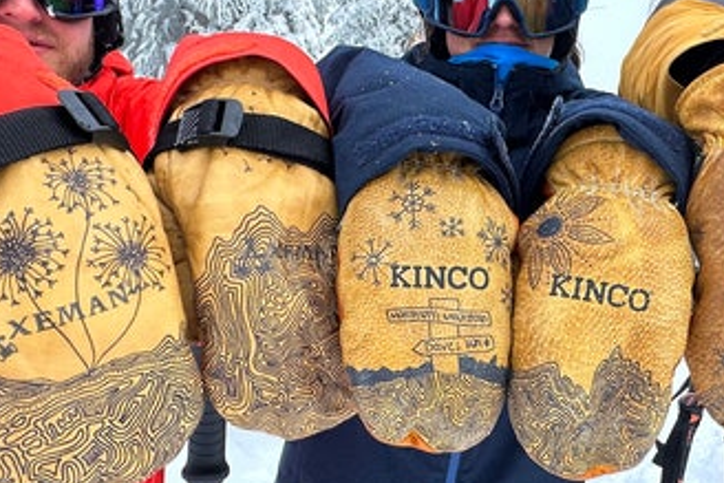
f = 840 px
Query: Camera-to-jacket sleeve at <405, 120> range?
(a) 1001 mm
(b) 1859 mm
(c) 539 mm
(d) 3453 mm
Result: c
